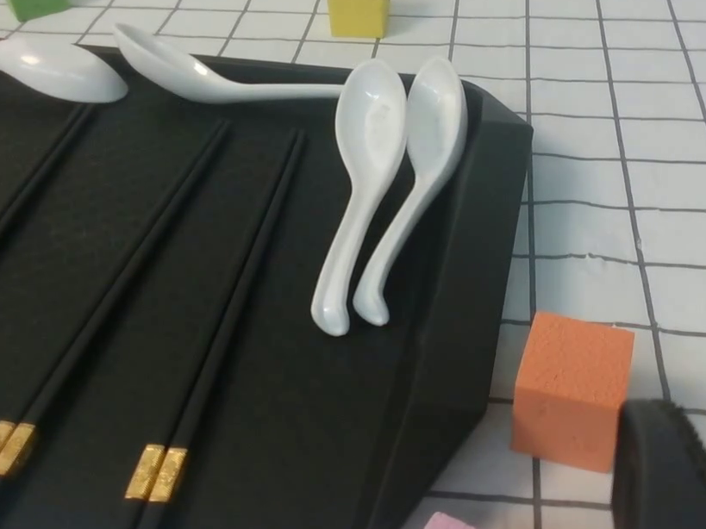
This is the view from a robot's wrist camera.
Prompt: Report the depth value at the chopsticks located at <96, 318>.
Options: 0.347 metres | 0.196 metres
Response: 0.347 metres

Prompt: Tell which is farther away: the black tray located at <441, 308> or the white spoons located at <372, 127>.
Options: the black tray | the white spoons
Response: the white spoons

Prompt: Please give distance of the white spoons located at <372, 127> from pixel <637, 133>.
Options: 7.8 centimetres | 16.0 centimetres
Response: 16.0 centimetres

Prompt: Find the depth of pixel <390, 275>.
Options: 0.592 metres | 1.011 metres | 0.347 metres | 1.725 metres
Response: 0.347 metres

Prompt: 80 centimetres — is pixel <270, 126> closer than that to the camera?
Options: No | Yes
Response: Yes

